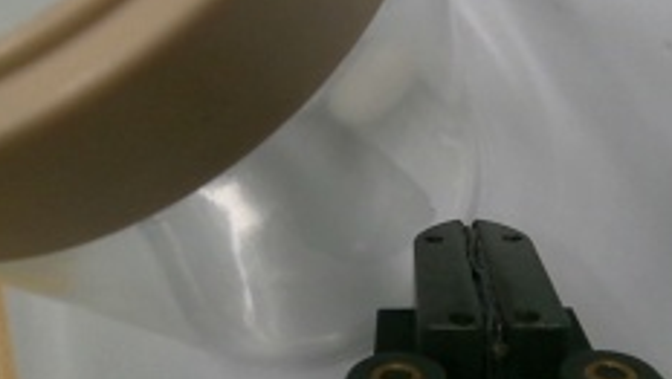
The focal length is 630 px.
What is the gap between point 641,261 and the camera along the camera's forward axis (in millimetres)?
114

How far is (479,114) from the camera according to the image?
13.2 cm

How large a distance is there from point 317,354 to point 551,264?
4.9 cm

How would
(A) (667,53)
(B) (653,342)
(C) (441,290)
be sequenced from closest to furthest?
(C) (441,290) < (B) (653,342) < (A) (667,53)

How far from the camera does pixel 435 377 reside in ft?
0.22

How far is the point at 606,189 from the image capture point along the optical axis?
0.12m

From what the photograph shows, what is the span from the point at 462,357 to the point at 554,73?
85 mm

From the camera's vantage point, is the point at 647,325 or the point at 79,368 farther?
the point at 79,368

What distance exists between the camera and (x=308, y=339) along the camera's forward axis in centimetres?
12.3

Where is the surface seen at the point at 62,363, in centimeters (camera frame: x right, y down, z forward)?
(-6.2, 4.0, 15.1)

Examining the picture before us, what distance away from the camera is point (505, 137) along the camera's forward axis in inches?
5.23

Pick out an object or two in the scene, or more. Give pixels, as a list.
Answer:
- tan collar [91, 99]

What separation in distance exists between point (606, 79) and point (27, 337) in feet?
0.48

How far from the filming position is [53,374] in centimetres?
15.1

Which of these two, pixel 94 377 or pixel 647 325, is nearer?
pixel 647 325

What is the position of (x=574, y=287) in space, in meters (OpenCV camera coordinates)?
(0.046, 0.019, 0.117)

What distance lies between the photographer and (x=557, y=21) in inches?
5.55

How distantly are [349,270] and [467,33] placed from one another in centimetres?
6.4
